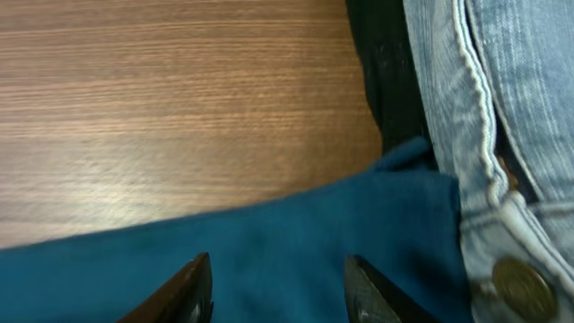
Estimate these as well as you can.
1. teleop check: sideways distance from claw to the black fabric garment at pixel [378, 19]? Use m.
0.047 metres right
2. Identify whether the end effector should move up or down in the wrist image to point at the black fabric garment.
Up
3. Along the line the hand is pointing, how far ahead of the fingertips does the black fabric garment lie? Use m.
Around 0.090 metres
